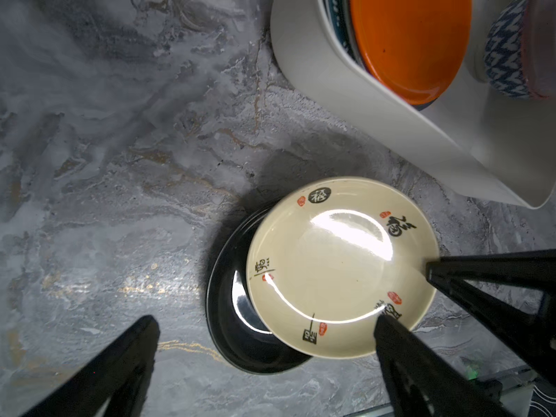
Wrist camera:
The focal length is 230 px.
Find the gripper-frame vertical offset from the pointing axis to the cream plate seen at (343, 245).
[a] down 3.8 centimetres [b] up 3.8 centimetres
a
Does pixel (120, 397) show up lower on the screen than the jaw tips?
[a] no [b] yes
b
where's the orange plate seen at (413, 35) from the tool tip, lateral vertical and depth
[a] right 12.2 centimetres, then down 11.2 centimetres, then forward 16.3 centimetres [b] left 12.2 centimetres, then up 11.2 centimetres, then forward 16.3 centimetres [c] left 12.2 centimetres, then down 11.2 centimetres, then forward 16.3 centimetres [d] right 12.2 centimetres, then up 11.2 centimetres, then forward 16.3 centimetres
d
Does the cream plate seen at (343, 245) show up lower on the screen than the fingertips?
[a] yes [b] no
b
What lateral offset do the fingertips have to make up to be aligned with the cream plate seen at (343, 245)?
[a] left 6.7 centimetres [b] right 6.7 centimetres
b
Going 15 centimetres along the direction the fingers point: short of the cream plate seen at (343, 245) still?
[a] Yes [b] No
b
